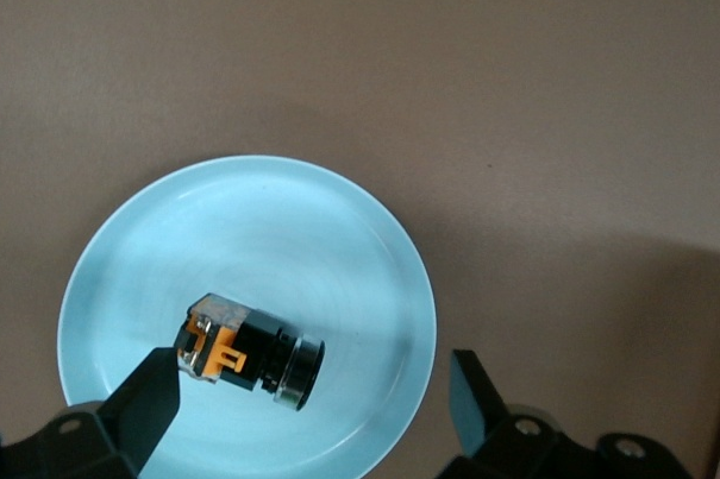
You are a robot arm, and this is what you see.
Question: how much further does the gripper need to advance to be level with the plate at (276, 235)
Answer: Around 8.2cm.

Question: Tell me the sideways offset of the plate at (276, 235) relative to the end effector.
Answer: 2.5cm left.

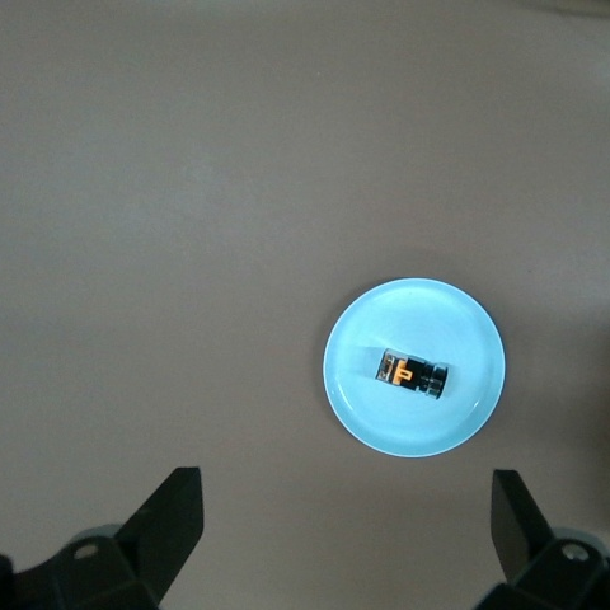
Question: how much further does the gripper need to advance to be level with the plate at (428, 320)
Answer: Around 35.2cm.

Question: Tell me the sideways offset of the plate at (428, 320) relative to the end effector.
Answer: 6.3cm right.

